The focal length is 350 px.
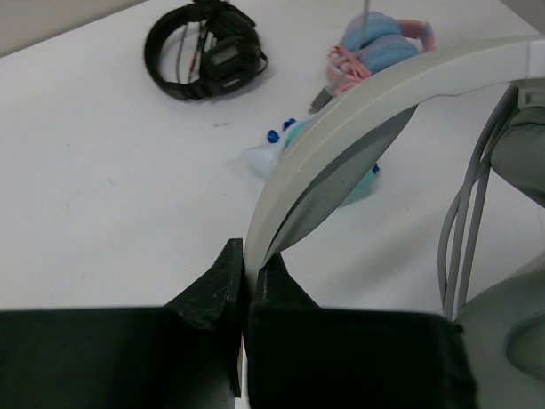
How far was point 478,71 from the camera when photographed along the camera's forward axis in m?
0.084

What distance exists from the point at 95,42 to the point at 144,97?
155 millimetres

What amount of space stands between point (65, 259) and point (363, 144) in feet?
1.487

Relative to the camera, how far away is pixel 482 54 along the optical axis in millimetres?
83

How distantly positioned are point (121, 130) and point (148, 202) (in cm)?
13.1

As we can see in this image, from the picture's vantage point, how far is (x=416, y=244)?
1.470 feet

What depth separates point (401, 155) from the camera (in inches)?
19.70

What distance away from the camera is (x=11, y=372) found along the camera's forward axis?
3.0 cm

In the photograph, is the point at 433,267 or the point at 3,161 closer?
the point at 433,267

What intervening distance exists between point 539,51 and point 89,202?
499 mm

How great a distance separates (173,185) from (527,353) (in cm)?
42.5

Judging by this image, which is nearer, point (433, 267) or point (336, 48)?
point (433, 267)

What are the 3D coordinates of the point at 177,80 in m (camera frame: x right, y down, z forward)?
(-0.149, -0.194, 0.547)

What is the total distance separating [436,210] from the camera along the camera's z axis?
467 mm

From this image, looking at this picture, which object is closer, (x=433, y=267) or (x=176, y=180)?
(x=433, y=267)

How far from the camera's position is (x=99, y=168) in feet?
1.612

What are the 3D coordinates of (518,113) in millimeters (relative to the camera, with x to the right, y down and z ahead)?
(86, -32, 121)

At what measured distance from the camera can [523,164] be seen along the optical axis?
0.119 m

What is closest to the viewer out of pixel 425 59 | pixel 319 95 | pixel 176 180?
pixel 425 59

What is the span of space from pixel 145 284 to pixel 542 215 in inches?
20.71

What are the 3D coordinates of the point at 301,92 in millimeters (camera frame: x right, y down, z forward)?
(45, -173, 545)

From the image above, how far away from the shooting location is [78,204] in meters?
0.470

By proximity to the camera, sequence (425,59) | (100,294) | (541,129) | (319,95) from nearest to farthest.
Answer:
1. (425,59)
2. (541,129)
3. (100,294)
4. (319,95)
